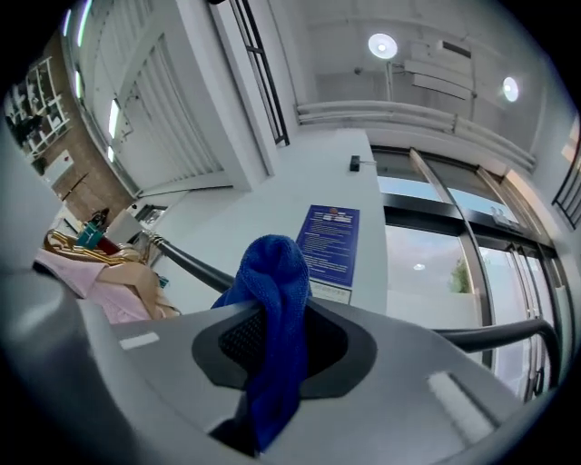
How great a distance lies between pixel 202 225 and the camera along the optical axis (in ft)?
3.372

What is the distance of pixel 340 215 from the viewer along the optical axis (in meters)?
0.735

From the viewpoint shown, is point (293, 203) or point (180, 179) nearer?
point (293, 203)

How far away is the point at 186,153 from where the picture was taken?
1.434m

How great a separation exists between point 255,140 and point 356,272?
1280mm

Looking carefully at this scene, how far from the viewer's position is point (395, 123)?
1759mm

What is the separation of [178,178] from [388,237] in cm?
306.2

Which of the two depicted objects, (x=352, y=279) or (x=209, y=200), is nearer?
(x=352, y=279)

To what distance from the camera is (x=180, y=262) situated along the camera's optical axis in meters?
0.187

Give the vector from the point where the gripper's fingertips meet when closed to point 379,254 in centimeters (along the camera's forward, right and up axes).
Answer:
(43.3, 40.2, -5.1)

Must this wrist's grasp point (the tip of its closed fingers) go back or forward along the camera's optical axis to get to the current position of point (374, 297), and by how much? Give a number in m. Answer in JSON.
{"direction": "forward", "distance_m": 0.333}

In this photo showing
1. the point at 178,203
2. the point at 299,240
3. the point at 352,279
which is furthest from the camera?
the point at 178,203

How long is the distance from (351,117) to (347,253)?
109.15 inches

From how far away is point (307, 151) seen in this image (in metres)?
1.559

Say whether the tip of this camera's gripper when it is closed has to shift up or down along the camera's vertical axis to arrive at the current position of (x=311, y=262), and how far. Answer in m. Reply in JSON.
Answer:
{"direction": "down", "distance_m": 0.084}

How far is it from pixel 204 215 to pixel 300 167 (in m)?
1.007

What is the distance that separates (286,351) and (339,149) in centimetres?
177.9

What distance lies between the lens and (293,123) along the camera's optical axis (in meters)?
2.250

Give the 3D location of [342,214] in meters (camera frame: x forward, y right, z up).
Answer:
(0.737, 0.292, 0.092)

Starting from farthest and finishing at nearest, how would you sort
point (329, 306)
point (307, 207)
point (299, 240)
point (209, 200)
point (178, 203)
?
point (178, 203) → point (209, 200) → point (307, 207) → point (299, 240) → point (329, 306)

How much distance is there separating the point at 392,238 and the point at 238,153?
1404 mm

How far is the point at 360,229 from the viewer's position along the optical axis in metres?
0.649

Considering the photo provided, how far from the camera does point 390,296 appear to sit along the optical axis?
0.672 meters

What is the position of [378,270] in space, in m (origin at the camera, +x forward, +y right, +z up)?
(0.500, 0.362, -0.161)

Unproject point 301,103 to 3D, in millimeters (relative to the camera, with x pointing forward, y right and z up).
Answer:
(2150, 227, 2541)

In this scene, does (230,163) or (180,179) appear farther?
(180,179)

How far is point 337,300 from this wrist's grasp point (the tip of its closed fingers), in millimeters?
453
